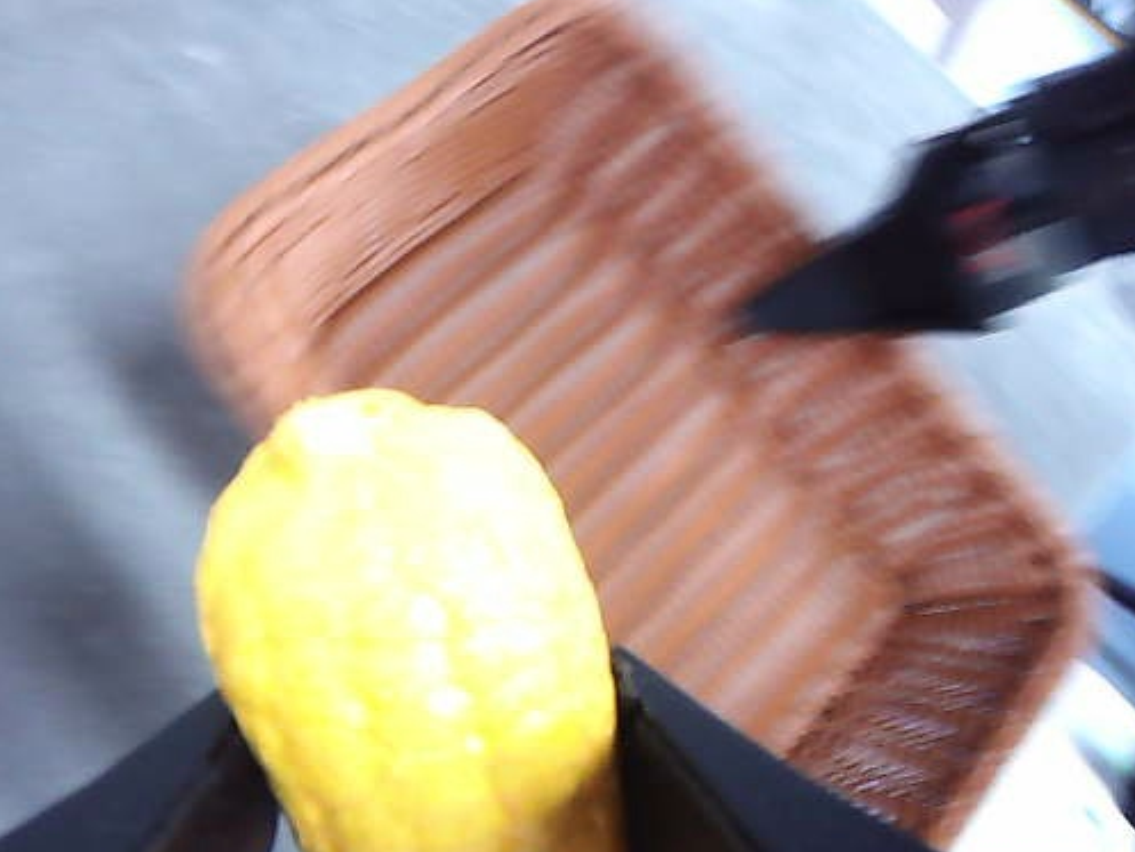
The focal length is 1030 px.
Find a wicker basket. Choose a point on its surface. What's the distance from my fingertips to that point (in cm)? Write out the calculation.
Where the fingertips would meet: pixel (446, 684), depth ≈ 13.3 cm
Wicker basket: pixel (528, 243), depth ≈ 44.9 cm
Forward = object depth - fingertip depth = 44.9 - 13.3 = 31.6 cm
Right of the fingertips ≈ 3.6 cm
Down from the fingertips ≈ -12.7 cm
Straight-line distance = √(forward² + right² + down²) = √(31.6² + 3.6² + (-12.7)²) = 34.2 cm
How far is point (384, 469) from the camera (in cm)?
9.9
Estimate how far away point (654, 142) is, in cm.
41.9
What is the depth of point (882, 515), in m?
0.43
